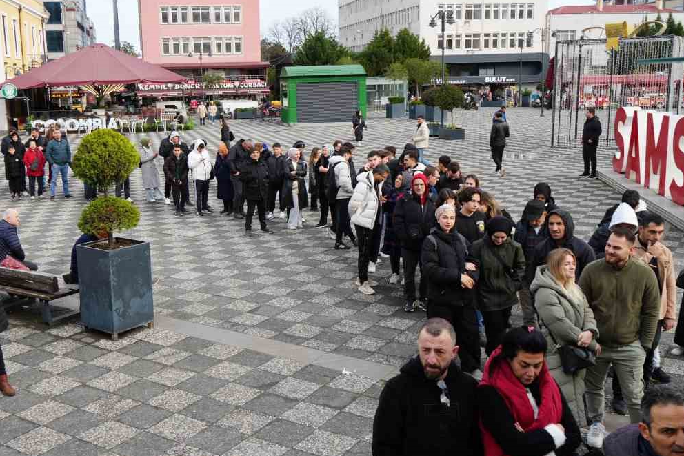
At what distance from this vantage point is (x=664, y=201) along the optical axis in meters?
14.9

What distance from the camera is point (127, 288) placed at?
7.84 metres

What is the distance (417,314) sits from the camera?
346 inches

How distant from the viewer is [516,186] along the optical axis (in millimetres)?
18517

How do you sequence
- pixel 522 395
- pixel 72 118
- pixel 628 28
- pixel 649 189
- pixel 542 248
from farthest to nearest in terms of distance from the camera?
pixel 628 28 > pixel 72 118 > pixel 649 189 > pixel 542 248 > pixel 522 395

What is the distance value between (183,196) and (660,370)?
11523 mm

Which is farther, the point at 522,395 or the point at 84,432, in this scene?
the point at 84,432

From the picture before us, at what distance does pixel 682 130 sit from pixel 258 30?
2183 inches

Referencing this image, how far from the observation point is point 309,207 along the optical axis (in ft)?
54.5

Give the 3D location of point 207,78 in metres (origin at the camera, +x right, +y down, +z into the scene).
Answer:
(-10.72, -11.96, 56.03)

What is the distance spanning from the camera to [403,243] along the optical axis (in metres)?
8.61

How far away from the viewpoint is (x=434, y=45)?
7505 cm

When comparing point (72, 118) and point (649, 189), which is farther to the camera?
point (72, 118)

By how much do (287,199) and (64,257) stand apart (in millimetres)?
4471

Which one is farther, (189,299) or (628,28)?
(628,28)

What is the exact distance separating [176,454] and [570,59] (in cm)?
2646

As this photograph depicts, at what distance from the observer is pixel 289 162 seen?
13983mm

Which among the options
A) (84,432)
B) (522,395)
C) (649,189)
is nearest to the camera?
(522,395)

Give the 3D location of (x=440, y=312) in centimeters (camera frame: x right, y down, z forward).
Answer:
(90, 78, 673)

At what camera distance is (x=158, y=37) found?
2465 inches

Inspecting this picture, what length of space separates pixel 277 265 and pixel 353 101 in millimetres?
28582

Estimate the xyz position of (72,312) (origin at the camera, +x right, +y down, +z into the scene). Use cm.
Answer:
(-332, 104, 852)

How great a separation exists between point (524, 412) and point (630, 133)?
1661cm
